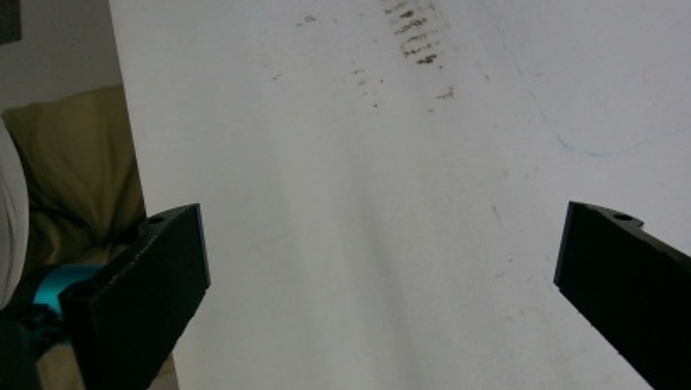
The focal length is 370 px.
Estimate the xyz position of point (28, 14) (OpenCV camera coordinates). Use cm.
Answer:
(-104.3, -59.4, 118.8)

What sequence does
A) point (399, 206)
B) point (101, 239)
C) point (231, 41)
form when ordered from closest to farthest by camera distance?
1. point (399, 206)
2. point (231, 41)
3. point (101, 239)

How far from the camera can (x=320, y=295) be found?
0.812ft

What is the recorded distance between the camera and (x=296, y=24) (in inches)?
11.97

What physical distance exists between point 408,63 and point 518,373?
9.01 inches

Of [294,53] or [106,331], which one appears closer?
[106,331]

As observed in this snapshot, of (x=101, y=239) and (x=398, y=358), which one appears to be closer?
(x=398, y=358)

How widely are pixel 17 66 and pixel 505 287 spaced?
4.996ft

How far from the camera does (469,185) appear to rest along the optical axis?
260mm

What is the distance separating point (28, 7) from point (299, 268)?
1539mm

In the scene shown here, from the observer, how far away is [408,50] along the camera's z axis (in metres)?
0.29

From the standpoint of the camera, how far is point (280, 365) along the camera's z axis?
0.780 ft

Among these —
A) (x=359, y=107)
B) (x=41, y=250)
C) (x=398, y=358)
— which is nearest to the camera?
(x=398, y=358)

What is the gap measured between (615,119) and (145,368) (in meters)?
0.32

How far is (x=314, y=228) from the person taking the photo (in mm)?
259

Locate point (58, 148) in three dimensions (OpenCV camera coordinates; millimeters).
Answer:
(-333, -54, 420)

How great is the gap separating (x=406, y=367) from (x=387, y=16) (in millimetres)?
264

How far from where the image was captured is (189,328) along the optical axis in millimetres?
247

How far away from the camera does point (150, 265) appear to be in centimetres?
7.4

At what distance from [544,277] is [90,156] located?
478 millimetres

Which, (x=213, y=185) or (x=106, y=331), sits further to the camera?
(x=213, y=185)

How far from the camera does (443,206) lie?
0.846ft

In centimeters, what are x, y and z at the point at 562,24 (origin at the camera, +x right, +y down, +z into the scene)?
(17.0, -13.4, 28.8)
